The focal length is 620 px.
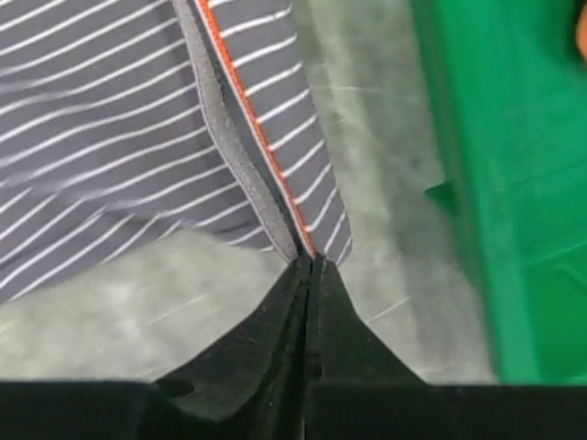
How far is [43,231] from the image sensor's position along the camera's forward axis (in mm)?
201

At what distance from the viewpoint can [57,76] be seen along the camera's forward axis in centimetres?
18.2

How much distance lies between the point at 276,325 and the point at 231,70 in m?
0.096

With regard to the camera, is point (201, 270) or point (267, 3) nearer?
point (267, 3)

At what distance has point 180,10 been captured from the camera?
0.177 m

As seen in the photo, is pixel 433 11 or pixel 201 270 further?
pixel 201 270

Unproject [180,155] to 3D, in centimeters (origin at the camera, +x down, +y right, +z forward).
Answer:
(-2.0, -3.5, 19.6)

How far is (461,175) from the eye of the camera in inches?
6.32

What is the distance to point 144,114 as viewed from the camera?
0.623ft

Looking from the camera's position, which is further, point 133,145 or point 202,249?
point 202,249

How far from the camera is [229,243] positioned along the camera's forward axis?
216mm

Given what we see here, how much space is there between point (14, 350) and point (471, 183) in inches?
6.38

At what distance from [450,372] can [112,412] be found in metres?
0.238

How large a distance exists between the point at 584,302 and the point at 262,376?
17.2cm

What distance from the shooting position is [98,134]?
0.625 feet

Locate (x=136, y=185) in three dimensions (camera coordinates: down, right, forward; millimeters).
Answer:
(-11, -49, 198)

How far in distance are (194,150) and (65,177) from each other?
0.040 m

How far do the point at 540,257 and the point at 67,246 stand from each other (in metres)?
0.170

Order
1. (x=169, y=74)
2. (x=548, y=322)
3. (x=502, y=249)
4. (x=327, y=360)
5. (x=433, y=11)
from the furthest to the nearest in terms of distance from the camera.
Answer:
(x=548, y=322) > (x=169, y=74) > (x=502, y=249) > (x=433, y=11) > (x=327, y=360)

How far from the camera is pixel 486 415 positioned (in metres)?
0.033

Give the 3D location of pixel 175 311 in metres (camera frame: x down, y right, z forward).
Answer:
(0.032, -0.041, 0.223)

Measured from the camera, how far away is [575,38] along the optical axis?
0.205m

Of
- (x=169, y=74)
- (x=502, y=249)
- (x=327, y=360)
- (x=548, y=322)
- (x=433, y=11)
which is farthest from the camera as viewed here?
(x=548, y=322)
